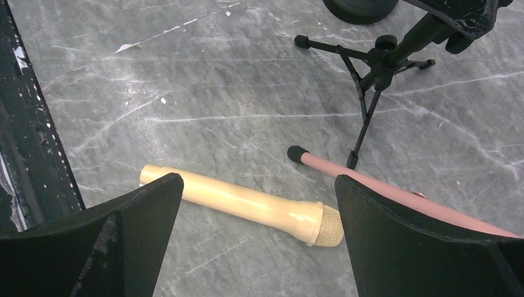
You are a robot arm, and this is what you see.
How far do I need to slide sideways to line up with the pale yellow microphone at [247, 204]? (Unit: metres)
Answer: 0.016 m left
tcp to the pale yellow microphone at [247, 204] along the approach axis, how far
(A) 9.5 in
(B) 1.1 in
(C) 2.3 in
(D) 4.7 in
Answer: (C)
